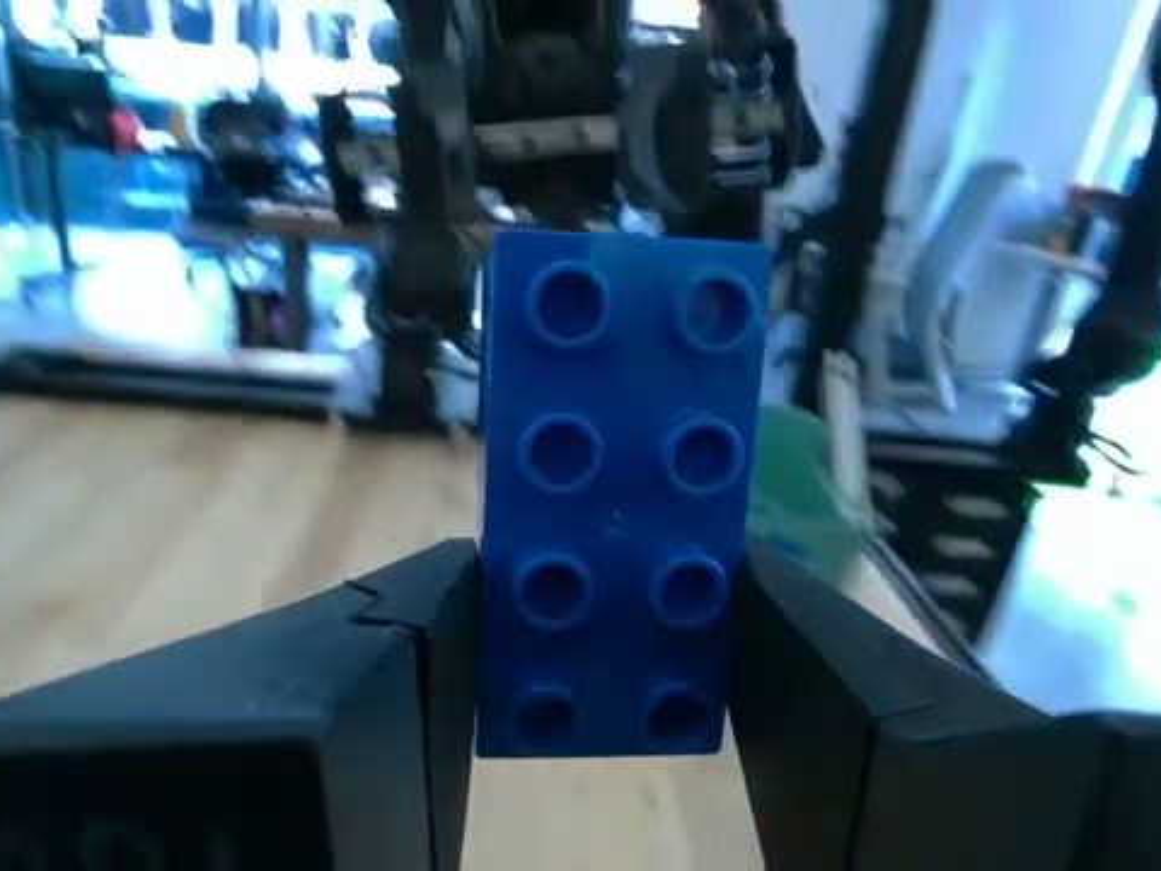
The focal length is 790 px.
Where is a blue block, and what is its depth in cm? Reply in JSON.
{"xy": [622, 313], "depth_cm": 9.1}
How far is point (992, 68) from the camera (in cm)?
353.0
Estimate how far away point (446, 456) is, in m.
0.661
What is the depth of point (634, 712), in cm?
9.3
